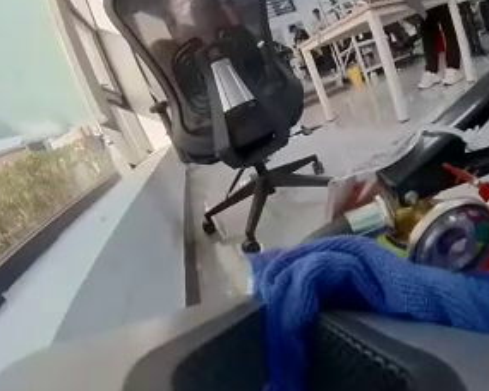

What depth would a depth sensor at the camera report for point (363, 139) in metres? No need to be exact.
1.44 m.
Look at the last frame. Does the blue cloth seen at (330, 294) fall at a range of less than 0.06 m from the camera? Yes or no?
No.
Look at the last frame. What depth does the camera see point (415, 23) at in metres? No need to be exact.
1.66 m.
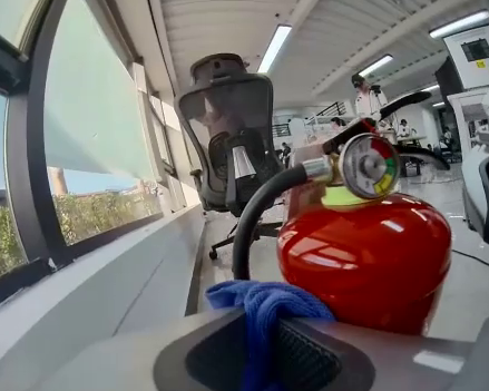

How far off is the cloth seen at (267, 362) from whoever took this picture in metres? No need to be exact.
0.07 m.
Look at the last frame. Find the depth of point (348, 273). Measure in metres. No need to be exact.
0.08 m.
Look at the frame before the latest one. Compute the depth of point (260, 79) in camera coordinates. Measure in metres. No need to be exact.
0.80 m.
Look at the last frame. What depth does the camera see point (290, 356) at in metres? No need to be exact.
0.06 m.
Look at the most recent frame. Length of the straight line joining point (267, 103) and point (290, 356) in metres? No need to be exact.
1.00 m.
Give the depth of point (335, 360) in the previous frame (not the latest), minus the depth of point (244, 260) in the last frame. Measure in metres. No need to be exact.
-0.04 m.
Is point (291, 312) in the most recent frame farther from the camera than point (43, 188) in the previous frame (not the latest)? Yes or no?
No.
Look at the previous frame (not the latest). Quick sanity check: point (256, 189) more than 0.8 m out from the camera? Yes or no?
Yes.
